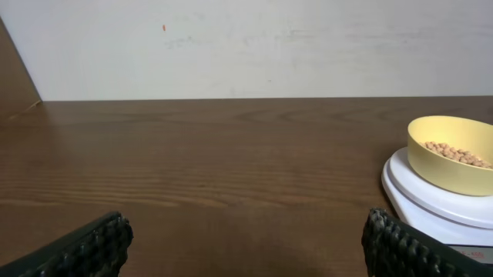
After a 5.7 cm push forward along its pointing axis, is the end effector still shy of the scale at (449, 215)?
Yes.
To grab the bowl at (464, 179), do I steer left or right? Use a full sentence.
Relative to the end effector, the bowl at (464, 179) falls on the right.
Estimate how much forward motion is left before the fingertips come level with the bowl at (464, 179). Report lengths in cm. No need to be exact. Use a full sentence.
For the fingertips to be even with the bowl at (464, 179), the arm must advance 15 cm.
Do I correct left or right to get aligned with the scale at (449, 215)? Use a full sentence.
With the gripper as reference, the scale at (449, 215) sits to the right.
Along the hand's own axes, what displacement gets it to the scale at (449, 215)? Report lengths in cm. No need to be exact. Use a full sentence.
In gripper coordinates, the offset from the fingertips to the scale at (449, 215) is 21 cm right, 11 cm down and 12 cm forward.
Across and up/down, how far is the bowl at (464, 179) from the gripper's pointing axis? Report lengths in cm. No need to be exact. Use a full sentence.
To center the bowl at (464, 179) on the tool axis, the gripper moves 23 cm right and 8 cm down.
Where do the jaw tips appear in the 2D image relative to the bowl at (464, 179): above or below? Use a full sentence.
The jaw tips appear below the bowl at (464, 179) in the 2D image.
